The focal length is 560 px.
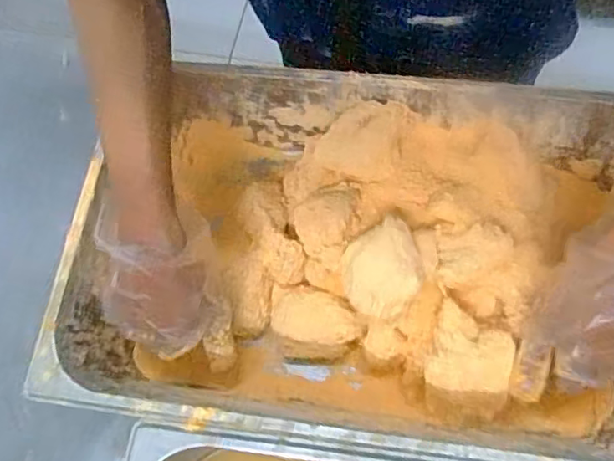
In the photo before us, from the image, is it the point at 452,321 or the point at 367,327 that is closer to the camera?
the point at 452,321

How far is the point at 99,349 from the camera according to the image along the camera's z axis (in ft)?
1.874

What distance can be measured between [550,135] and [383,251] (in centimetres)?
21.2

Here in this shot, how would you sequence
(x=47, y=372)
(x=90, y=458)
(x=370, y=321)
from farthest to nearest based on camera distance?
(x=90, y=458) > (x=370, y=321) > (x=47, y=372)

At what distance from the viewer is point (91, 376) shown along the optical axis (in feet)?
1.746

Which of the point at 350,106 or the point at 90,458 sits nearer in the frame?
the point at 350,106

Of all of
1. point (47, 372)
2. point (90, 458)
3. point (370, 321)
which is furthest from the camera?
point (90, 458)

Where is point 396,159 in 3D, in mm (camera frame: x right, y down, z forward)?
(91, -72, 560)

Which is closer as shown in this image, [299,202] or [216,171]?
[299,202]

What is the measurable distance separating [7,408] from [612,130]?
692mm

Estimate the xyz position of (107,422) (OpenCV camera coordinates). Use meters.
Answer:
(-0.208, 0.200, 0.628)

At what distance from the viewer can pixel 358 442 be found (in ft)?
1.436

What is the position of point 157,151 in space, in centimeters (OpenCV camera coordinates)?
(-12.4, -6.7, 48.2)

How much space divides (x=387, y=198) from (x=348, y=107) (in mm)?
100

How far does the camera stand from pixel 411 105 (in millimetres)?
541

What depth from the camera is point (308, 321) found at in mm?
579

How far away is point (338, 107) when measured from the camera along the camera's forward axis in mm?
571

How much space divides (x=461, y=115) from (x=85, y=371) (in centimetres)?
42.3

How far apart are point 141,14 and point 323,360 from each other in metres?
0.372

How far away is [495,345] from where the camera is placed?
500mm

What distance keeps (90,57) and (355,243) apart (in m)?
0.280

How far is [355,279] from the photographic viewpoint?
1.724 feet

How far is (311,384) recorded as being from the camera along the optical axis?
59.3 cm
